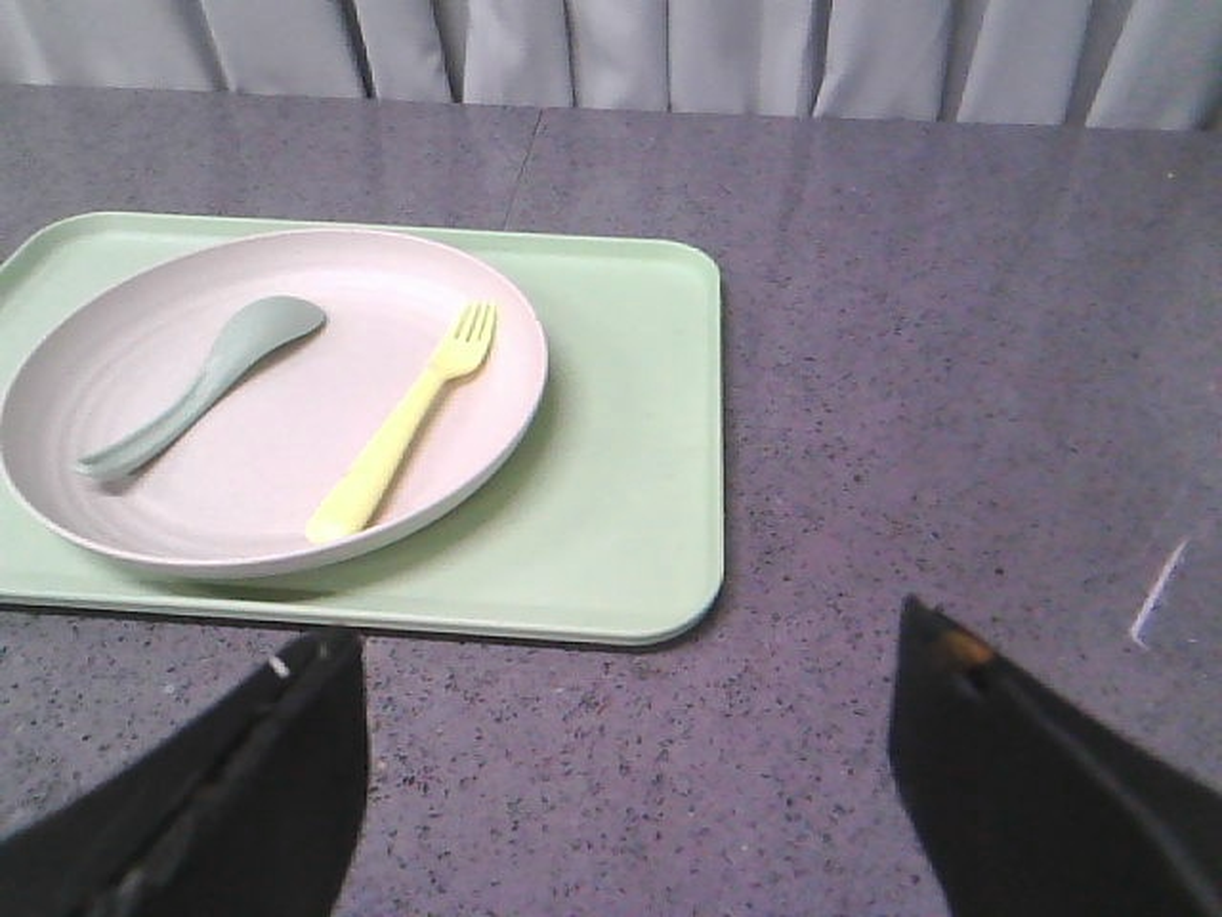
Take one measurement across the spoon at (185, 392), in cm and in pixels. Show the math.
Physical size ≈ 13.1 cm
Edge pixels: (84, 473), (302, 300)
Apparent size = √((302 − 84)² + (473 − 300)²) = 278 px
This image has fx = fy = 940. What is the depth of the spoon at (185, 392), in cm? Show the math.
Depth = focal length × physical size / apparent size = 940 × 13.1 / 278 = 44.3 cm
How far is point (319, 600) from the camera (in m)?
0.353
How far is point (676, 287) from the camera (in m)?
0.510
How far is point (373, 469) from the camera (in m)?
0.398
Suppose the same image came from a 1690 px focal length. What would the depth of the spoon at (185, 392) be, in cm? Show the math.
Depth = focal length × physical size / apparent size = 1690 × 13.1 / 278 = 79.6 cm
